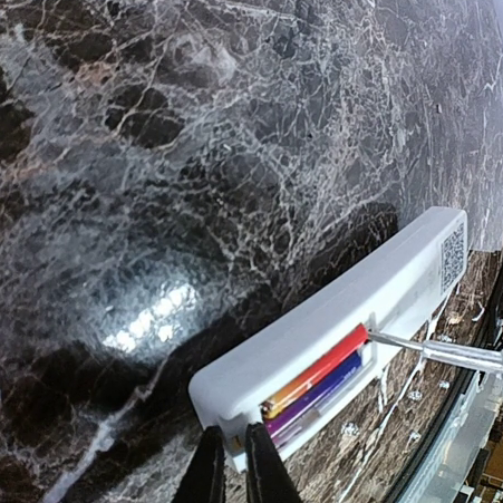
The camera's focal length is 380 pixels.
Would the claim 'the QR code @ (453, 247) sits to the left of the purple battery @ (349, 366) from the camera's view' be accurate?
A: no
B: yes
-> A
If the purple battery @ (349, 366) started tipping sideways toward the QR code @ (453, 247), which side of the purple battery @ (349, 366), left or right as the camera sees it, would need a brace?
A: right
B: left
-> A
